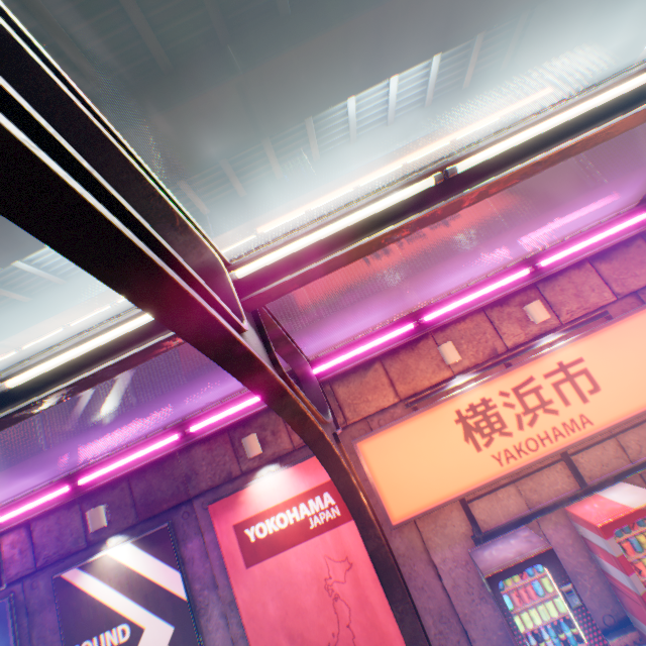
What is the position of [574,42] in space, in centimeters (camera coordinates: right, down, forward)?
(875, -974, 1123)

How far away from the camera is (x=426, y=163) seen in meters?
15.3

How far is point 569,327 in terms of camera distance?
646 centimetres

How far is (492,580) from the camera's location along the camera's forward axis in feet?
15.9

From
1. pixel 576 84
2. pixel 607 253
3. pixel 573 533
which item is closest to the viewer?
pixel 573 533

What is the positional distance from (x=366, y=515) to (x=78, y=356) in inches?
172

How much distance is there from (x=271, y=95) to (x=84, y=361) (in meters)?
9.14

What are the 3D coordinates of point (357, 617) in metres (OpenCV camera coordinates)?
(0.62, 5.23, 5.74)

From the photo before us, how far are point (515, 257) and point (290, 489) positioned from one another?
6805 millimetres

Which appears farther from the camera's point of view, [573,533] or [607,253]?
[607,253]

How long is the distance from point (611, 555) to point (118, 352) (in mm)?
7327

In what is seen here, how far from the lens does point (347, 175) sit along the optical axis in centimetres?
1372

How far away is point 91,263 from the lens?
1.53m

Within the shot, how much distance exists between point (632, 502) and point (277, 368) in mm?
5926

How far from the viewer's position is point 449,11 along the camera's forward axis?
926cm

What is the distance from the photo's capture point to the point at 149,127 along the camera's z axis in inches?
341

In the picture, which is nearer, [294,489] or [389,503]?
[389,503]

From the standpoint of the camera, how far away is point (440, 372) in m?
6.65

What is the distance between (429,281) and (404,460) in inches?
150

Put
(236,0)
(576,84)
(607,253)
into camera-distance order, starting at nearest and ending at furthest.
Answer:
(607,253) < (236,0) < (576,84)

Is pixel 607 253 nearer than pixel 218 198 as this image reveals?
Yes

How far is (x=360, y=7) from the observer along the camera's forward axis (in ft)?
27.9

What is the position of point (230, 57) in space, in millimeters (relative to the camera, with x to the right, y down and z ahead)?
(-2489, -7166, 8703)
